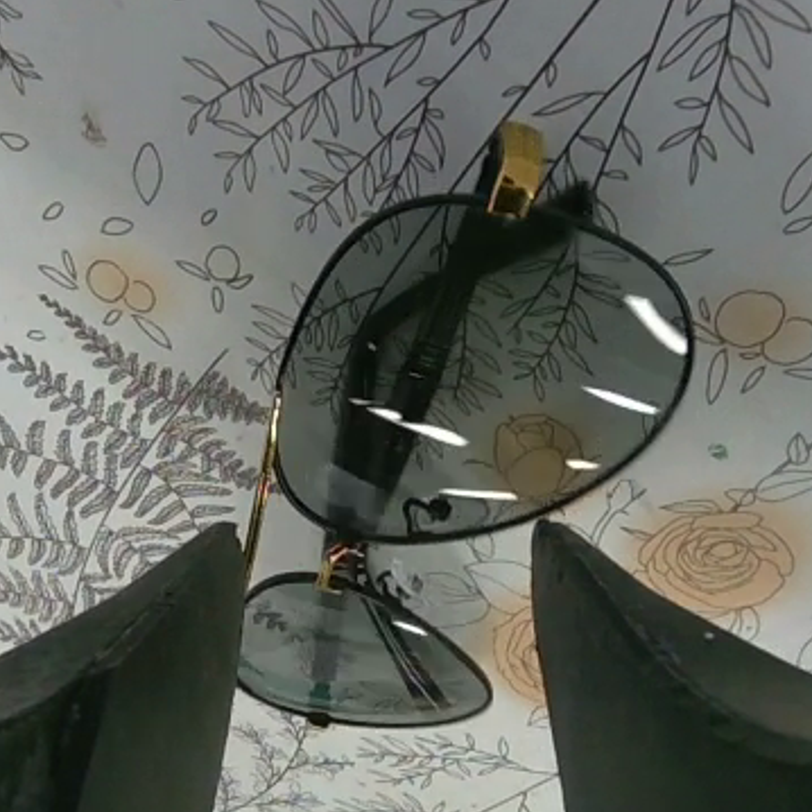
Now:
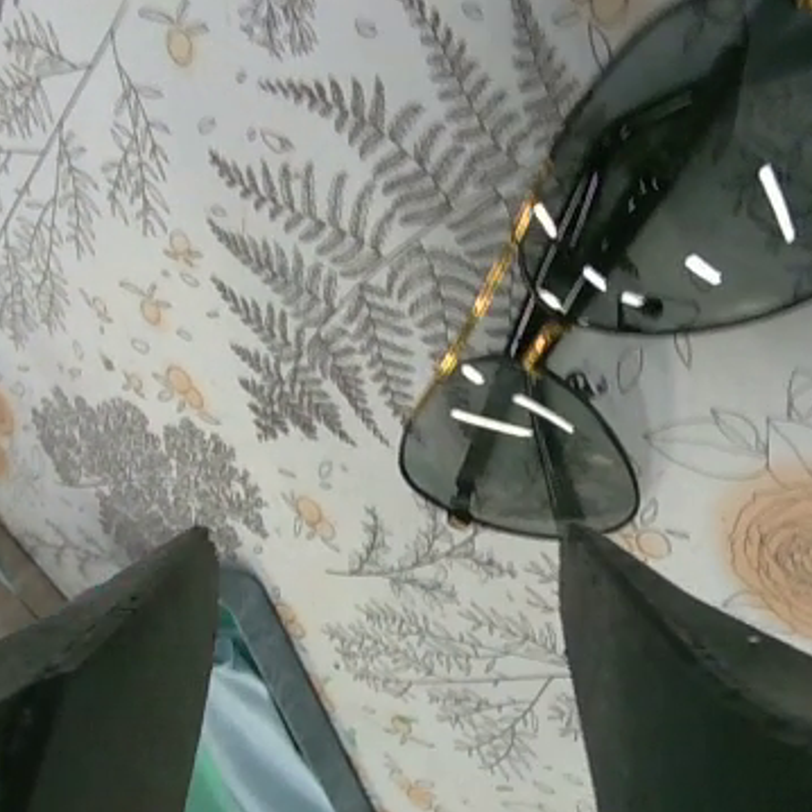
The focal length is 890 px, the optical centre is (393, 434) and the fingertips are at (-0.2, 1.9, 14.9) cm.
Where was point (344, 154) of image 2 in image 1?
[2, 478]
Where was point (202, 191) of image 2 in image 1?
out of view
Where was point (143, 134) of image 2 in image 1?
out of view
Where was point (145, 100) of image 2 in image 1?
out of view
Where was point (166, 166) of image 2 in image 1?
out of view
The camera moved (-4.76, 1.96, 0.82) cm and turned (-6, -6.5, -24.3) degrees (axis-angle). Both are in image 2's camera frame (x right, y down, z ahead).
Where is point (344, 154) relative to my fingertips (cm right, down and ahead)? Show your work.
Match in image 1: (2, 478)
Lens distortion: small
With the camera's turn undone = (2, 478) rotated by (6, 6.5, 24.3) degrees = (146, 248)
Shift in x = 146 − 344 = -198 px
Pixels from centre = 146 − 393 = -247 px
Depth = (focal length × move right − pixels from centre × move ahead) / shift = (890 × (-4.76) − (-247) × 0.82) / (-198) = (-4236.4 − (-202.54)) / (-198) = -4033.86 / (-198) = 20.4 cm
Right of the camera = (x − centre x) × depth / focal length = (344 − 393) × 20.4 / 890 = -1.1 cm
Down from the camera = (y − centre y) × depth / focal length = (154 − 434) × 20.4 / 890 = -6.4 cm
Offset = (right, down, depth) − fingertips = (-1.1, -6.4, 20.4) − (-0.2, 1.9, 14.9) = (-0.9, -8.3, 5.5) cm
Would the fingertips close on that exact spot? no
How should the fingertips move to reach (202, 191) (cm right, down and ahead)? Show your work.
Match in image 1: out of view, so can't triangulate
Estimated depth ≈ 23.5 cm
Right of the camera = (x − centre x) × depth / focal length = (202 − 393) × 23.5 / 890 = -5.0 cm
Down from the camera = (y − centre y) × depth / focal length = (191 − 434) × 23.5 / 890 = -6.4 cm
Offset = (right, down, depth) − fingertips = (-5.0, -6.4, 23.5) − (-0.2, 1.9, 14.9) = (-4.8, -8.3, 8.6) cm
Would the fingertips close on that exact spot? no
